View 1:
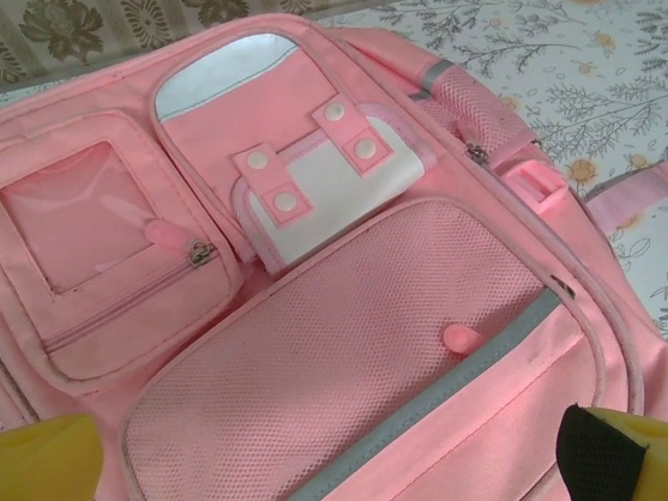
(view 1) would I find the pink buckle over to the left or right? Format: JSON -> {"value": "right"}
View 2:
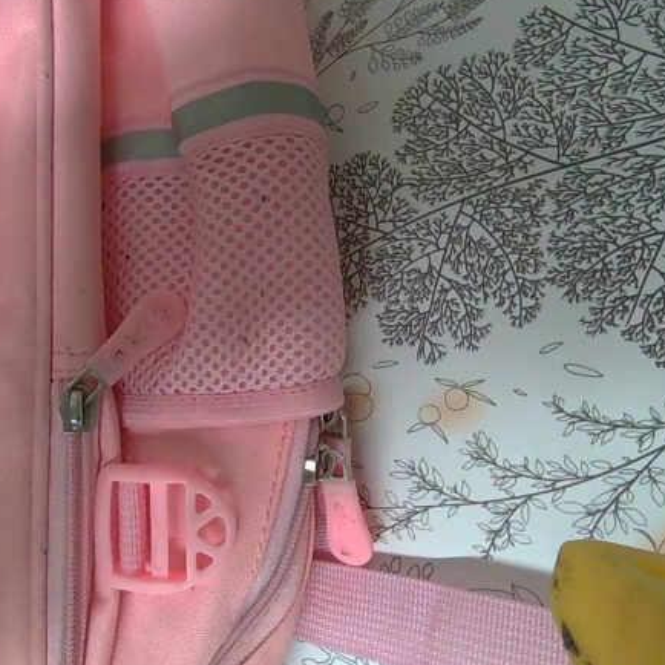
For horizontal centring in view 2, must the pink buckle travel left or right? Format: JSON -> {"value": "right"}
